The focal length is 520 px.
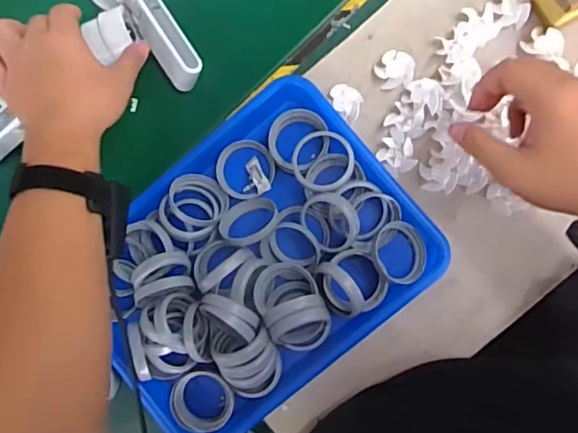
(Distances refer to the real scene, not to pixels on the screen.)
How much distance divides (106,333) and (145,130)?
0.938 ft

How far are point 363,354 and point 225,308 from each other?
0.492ft

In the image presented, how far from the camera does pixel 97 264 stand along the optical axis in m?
0.401

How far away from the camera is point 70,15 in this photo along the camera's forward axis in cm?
49.2

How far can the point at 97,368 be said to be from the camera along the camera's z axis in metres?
0.368

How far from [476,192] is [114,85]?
360 mm

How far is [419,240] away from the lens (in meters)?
0.513

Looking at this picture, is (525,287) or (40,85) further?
(525,287)

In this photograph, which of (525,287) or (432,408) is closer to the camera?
(525,287)

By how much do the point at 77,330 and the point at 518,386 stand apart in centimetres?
48.4

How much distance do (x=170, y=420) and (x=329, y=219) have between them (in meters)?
0.264

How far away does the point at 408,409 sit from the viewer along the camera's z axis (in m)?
0.625

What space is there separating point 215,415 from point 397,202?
11.43 inches

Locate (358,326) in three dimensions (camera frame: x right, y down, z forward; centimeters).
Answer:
(6.8, 10.9, 51.9)

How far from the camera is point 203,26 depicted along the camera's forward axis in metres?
0.686

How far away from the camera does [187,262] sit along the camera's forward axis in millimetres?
529

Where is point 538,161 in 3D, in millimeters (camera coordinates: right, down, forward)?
(184, -40, 390)

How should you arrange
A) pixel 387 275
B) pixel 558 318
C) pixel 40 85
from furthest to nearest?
pixel 558 318 > pixel 387 275 > pixel 40 85

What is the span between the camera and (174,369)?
533mm

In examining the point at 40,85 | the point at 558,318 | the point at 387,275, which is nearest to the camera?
the point at 40,85

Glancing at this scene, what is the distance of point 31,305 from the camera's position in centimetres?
35.1

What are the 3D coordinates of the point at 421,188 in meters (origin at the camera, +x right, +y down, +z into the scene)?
(0.134, -0.028, 0.535)
